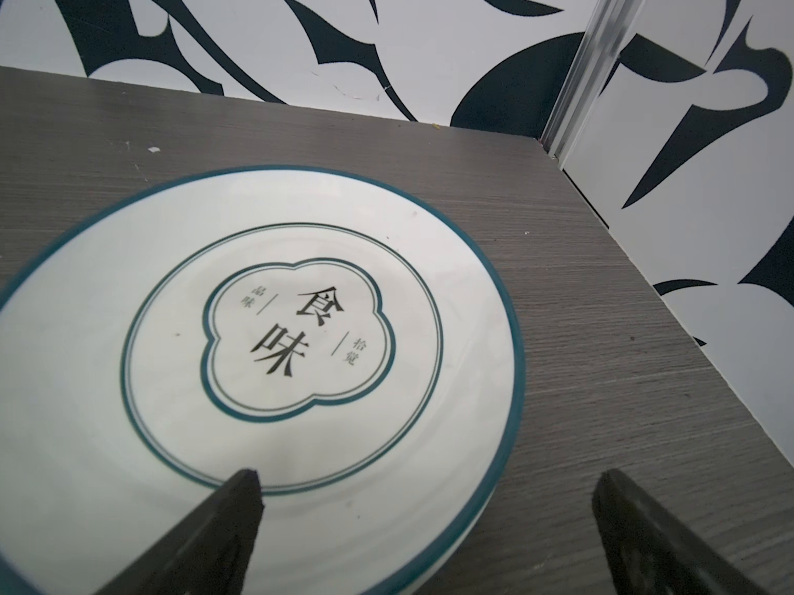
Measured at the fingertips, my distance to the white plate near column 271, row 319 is 10.7 cm.
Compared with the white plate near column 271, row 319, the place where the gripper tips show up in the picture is lower.
